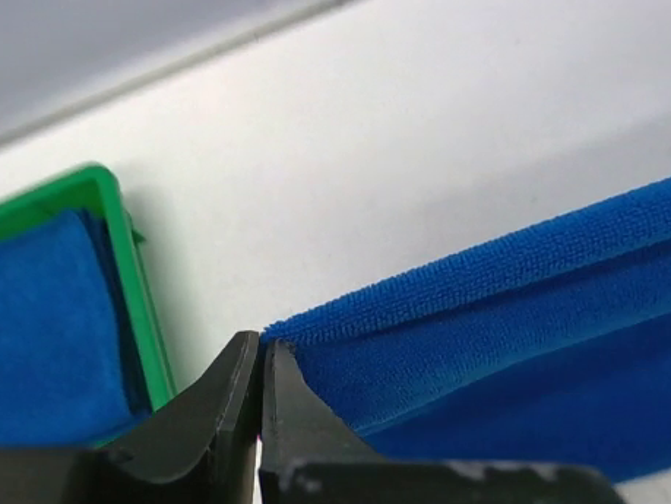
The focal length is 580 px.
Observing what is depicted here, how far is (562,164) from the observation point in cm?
43.2

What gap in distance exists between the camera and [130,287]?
373mm

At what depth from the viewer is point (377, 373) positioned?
150mm

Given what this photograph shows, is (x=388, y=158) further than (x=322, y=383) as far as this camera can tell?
Yes

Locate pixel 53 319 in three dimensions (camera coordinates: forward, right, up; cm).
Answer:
(39.5, -20.3, -4.8)

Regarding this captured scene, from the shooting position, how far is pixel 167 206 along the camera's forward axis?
1.509 ft

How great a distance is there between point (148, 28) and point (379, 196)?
259 millimetres

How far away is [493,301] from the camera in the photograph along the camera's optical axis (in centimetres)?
14.6

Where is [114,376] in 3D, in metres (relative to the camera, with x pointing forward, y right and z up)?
(0.370, -0.148, -0.083)

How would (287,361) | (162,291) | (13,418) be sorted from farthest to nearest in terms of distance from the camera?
(162,291) > (13,418) > (287,361)

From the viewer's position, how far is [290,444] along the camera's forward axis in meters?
0.08

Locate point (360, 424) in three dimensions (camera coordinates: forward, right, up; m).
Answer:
(0.157, 0.007, -0.048)

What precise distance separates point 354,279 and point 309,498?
39.0 cm

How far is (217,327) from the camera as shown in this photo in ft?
1.38

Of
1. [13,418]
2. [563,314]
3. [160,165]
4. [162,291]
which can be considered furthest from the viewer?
[160,165]

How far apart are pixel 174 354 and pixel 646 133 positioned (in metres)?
0.38

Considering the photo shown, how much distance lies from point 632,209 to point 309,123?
35.7cm

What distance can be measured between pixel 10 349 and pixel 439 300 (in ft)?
1.20

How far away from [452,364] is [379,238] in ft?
0.92

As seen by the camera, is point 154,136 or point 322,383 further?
point 154,136

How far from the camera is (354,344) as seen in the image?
0.15 meters

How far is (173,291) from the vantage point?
43.5cm
